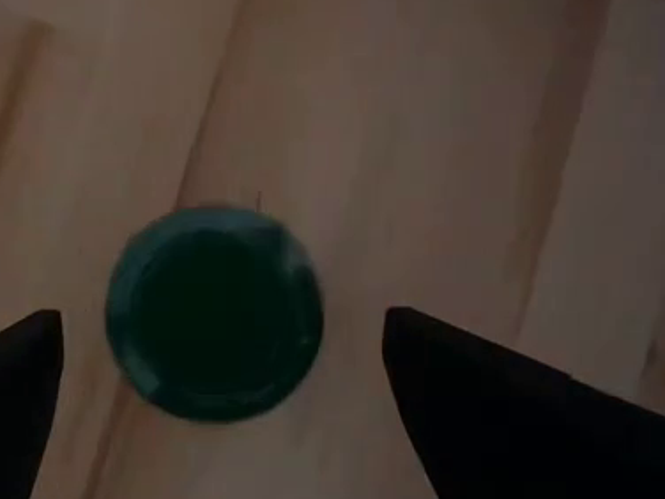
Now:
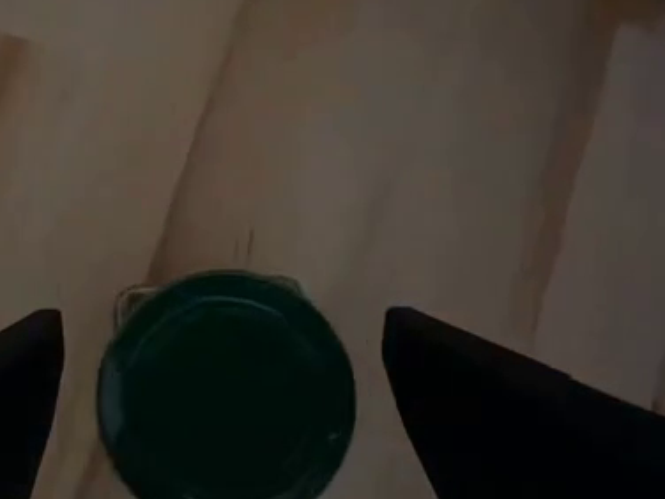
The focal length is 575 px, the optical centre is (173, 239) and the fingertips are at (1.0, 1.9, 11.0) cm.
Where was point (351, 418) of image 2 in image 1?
[315, 326]
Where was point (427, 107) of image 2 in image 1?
[423, 70]
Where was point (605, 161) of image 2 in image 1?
[601, 119]
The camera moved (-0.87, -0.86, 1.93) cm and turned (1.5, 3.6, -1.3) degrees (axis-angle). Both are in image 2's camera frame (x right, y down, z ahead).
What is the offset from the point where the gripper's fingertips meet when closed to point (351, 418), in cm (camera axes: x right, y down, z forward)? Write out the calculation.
Same point in image 1: (315, 326)
Lens distortion: small
With the camera's turn undone = (315, 326) rotated by (-1.5, -3.6, 1.3) degrees = (276, 343)
Parallax in x = 276 - 351 = -75 px
Pixels from centre = 276 - 173 = 103 px
Depth = (focal length * move right - pixels from centre * move ahead) / parallax = (575 * (-0.87) - 103 * 1.93) / (-75) = (-500.25 - 198.79) / (-75) = -699.04 / (-75) = 9.3 cm
Right of the camera = (x - centre x) * depth / focal length = (351 - 173) * 9.3 / 575 = 2.9 cm
Down from the camera = (y - centre y) * depth / focal length = (418 - 239) * 9.3 / 575 = 2.9 cm
Offset = (right, down, depth) - fingertips = (2.9, 2.9, 9.3) - (1.0, 1.9, 11.0) = (1.9, 1.0, -1.7) cm
If I closed now, would that point be between the fingertips? yes
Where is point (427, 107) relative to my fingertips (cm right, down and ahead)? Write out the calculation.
Same point in image 1: (423, 70)
Lens distortion: small
With the camera's turn undone = (423, 70) rotated by (-1.5, -3.6, 1.3) degrees = (383, 95)
Parallax in x = 383 - 427 = -44 px
Pixels from centre = 383 - 173 = 210 px
Depth = (focal length * move right - pixels from centre * move ahead) / parallax = (575 * (-0.87) - 210 * 1.93) / (-44) = (-500.25 - 405.3) / (-44) = -905.55 / (-44) = 20.6 cm
Right of the camera = (x - centre x) * depth / focal length = (427 - 173) * 20.6 / 575 = 9.1 cm
Down from the camera = (y - centre y) * depth / focal length = (107 - 239) * 20.6 / 575 = -4.7 cm
Offset = (right, down, depth) - fingertips = (9.1, -4.7, 20.6) - (1.0, 1.9, 11.0) = (8.1, -6.6, 9.6) cm
If I closed now, would that point be between the fingertips? no
